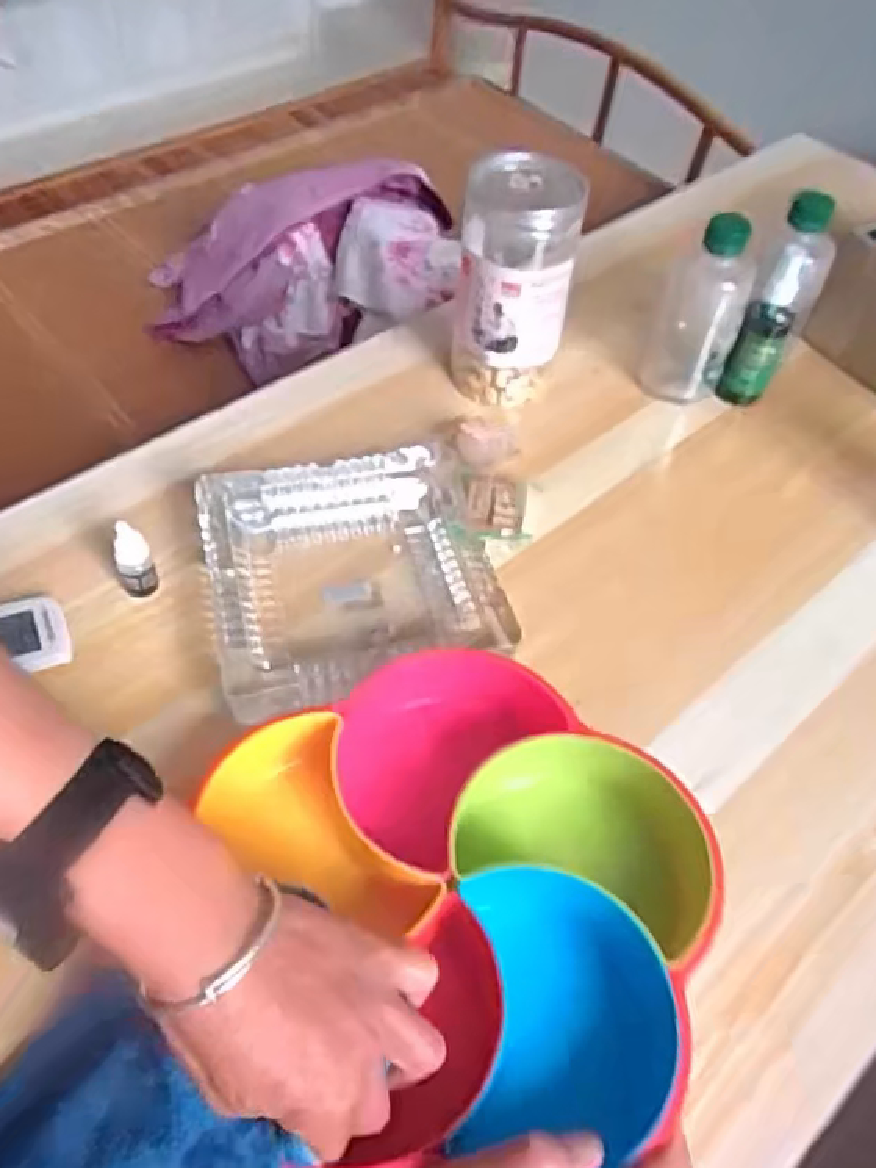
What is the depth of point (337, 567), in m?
0.54
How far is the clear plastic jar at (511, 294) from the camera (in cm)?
65.4
